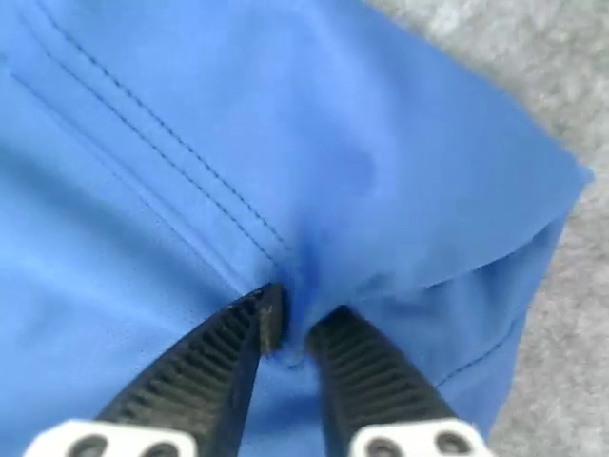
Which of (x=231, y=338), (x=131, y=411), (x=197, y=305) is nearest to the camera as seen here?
(x=131, y=411)

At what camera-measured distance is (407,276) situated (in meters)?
0.112

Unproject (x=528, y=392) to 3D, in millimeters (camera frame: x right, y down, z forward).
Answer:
(69, 52, 137)

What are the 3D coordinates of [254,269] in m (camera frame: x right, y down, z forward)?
(-0.016, 0.012, 0.122)

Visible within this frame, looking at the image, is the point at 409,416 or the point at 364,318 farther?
the point at 364,318

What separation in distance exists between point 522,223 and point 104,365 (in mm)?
125

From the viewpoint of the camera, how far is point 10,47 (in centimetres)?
11.1

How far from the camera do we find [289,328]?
12.3 cm

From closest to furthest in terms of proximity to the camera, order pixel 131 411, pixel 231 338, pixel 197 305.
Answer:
pixel 131 411 < pixel 231 338 < pixel 197 305

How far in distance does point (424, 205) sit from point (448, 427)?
53 millimetres

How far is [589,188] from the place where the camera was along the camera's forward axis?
0.393 ft

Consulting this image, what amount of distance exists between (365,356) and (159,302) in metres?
0.061

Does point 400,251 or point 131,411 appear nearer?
point 131,411

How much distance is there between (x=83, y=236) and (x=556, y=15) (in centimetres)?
13.6

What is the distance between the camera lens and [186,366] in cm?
9.4

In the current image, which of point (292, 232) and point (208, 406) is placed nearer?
point (208, 406)

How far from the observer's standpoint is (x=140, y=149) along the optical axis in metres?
0.116

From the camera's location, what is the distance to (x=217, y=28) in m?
0.109

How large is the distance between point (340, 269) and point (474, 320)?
0.040 meters

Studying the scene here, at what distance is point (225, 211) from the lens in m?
0.119

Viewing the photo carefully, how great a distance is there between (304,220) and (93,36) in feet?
0.236

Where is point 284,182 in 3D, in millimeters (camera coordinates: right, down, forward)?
(-8, -13, 117)

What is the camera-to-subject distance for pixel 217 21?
0.108m
